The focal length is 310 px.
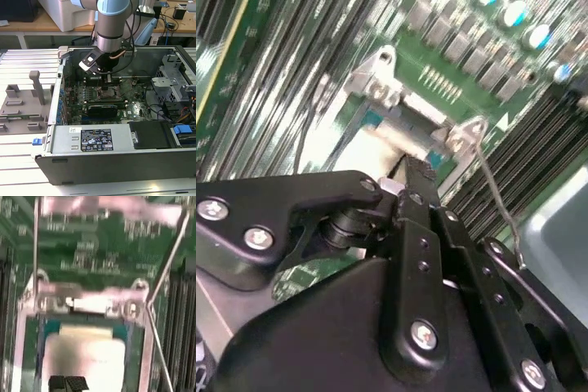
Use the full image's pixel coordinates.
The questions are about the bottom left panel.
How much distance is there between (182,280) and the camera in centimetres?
18.0

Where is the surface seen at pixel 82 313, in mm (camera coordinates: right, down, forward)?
(-9, 10, 172)

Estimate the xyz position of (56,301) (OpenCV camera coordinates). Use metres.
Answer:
(-0.023, 0.004, 0.169)

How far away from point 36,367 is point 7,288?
0.154ft

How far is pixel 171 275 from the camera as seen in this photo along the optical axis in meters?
0.181

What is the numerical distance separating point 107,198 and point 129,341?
0.259 feet

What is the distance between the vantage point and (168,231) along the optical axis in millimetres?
179

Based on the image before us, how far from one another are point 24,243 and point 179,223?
86mm

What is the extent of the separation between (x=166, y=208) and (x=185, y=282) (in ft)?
0.137

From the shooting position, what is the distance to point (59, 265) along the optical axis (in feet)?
0.566

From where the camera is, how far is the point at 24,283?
0.170 metres

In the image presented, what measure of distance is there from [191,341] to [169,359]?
0.016m

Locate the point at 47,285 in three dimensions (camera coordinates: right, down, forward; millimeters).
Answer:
(-28, -5, 172)

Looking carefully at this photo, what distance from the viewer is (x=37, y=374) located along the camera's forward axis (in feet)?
0.572

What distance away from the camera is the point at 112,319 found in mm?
175

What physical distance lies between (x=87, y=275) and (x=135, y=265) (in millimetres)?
27

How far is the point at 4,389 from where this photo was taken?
0.573ft

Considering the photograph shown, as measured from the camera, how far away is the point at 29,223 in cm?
16.7
